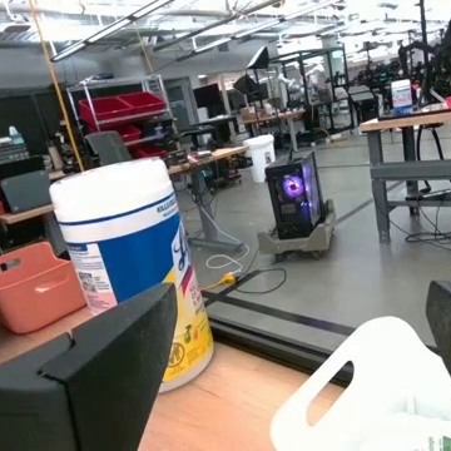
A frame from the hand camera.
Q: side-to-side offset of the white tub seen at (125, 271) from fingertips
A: left by 12.3 centimeters
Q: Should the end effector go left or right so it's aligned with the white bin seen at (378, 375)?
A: right
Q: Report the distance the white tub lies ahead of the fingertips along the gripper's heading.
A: ~20.5 centimeters
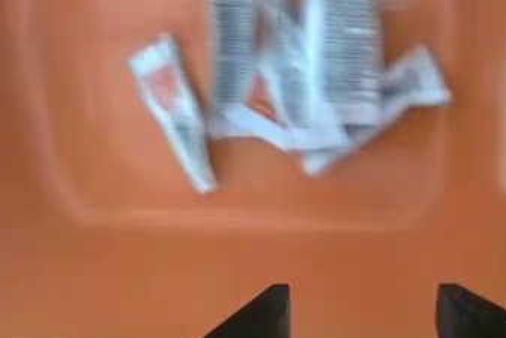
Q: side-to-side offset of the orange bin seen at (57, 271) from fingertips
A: left by 11.5 centimeters
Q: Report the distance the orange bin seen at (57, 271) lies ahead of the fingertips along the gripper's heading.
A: ~8.0 centimeters
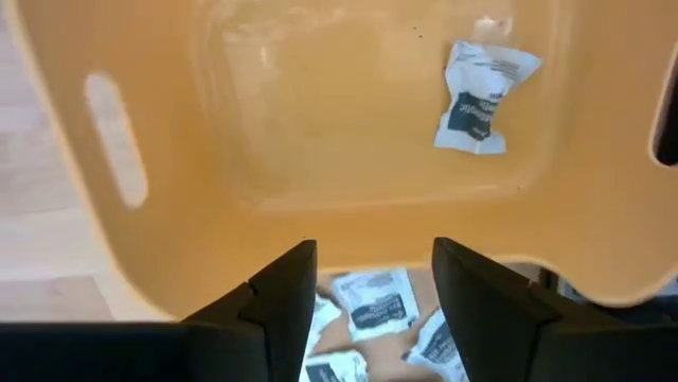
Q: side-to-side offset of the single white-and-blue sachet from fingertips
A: right by 5.6 centimeters
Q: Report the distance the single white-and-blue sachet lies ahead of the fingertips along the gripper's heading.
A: ~7.6 centimeters
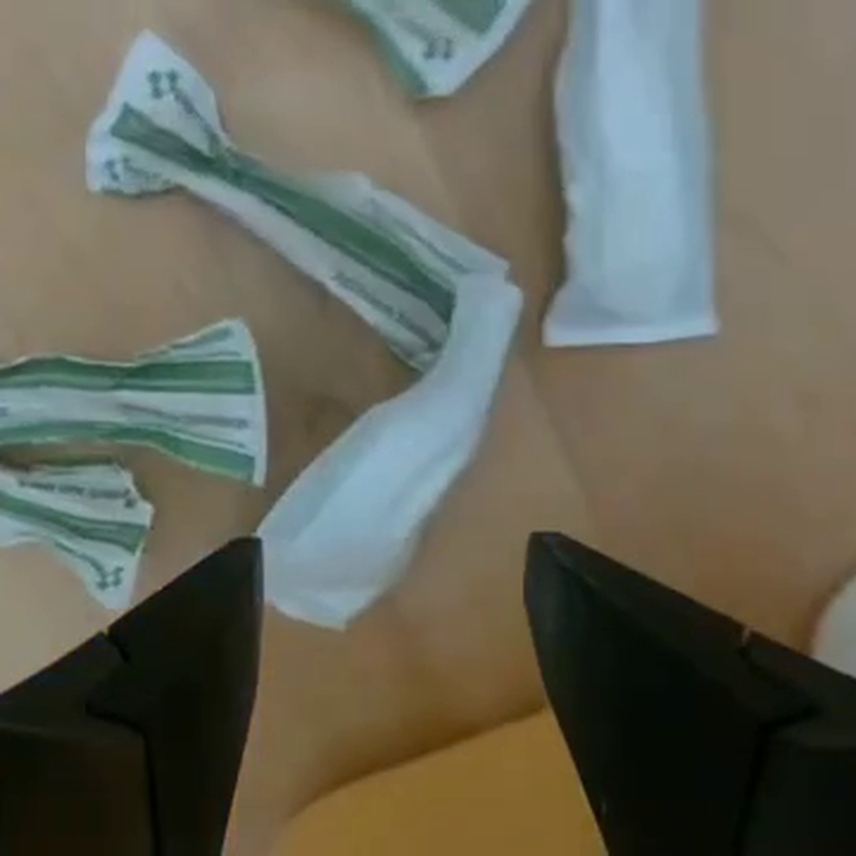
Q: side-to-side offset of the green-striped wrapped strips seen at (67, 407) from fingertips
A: left by 6.2 centimeters
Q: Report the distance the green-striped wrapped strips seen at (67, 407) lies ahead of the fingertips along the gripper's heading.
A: ~5.3 centimeters
